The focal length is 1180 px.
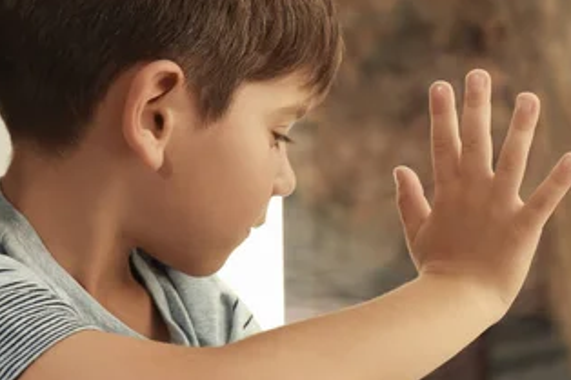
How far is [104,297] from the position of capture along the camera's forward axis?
877mm

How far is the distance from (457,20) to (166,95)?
1.16m

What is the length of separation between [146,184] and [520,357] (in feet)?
3.92

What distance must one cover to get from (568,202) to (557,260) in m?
0.10

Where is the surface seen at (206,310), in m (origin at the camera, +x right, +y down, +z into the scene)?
(-0.06, 0.10, 0.95)

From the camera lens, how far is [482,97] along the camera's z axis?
79 cm

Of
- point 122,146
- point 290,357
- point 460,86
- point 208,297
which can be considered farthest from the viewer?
point 460,86

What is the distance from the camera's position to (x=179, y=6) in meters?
0.78

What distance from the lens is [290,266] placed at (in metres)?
1.89

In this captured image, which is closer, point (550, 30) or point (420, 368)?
point (420, 368)

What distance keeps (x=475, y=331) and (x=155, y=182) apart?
238 mm

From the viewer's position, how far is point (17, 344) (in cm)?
66

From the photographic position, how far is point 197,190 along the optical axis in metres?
0.81

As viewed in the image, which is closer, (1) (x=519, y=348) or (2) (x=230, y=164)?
(2) (x=230, y=164)

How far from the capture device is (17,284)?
0.70m

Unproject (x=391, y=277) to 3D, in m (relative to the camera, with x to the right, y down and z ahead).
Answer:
(0.17, 0.14, 1.89)

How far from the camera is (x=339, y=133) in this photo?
190 cm

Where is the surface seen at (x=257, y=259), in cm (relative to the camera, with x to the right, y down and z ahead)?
(-3, 7, 124)

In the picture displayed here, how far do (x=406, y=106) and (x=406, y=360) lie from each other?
1.18 meters

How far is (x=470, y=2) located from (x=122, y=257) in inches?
44.0

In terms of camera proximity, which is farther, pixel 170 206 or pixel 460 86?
pixel 460 86

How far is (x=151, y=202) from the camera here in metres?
0.82

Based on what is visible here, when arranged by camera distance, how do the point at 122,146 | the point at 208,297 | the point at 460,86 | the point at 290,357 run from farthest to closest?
1. the point at 460,86
2. the point at 208,297
3. the point at 122,146
4. the point at 290,357
